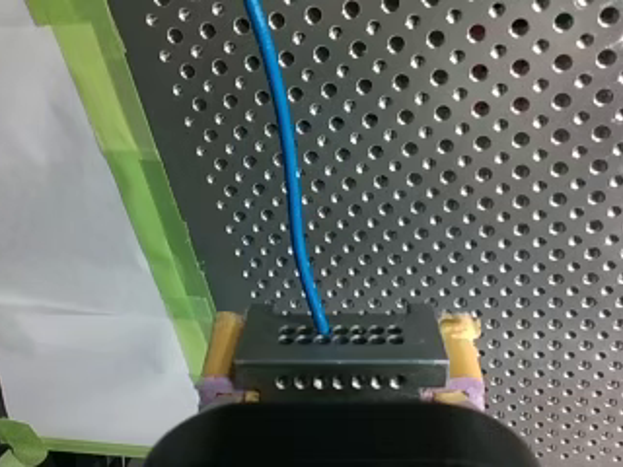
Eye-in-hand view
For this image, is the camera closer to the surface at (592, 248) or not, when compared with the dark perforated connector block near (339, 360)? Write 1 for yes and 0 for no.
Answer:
0
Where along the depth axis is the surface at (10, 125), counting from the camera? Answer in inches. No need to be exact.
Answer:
About 16 inches
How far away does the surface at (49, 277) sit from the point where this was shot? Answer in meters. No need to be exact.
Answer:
About 0.50 meters
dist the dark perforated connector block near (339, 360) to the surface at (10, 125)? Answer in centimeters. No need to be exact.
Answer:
About 37 centimeters
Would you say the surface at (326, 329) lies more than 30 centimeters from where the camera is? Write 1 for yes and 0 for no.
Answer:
0
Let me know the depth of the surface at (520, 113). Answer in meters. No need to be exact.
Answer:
About 0.31 meters
